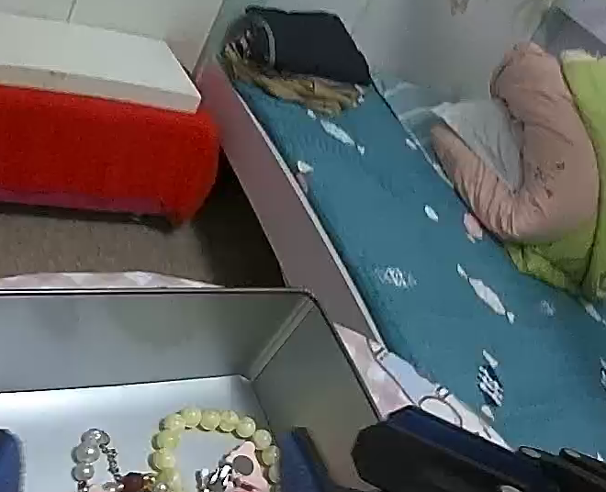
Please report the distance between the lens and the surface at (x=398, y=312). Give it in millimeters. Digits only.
944

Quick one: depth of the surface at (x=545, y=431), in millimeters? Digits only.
941

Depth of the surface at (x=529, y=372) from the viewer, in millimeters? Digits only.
1057

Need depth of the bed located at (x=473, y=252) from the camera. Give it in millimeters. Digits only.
1301

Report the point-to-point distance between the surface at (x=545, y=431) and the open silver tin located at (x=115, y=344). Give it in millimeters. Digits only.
949

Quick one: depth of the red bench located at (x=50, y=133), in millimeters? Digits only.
1079

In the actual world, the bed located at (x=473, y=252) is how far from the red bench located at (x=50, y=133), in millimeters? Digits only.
974

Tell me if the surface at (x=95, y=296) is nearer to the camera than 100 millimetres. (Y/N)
N

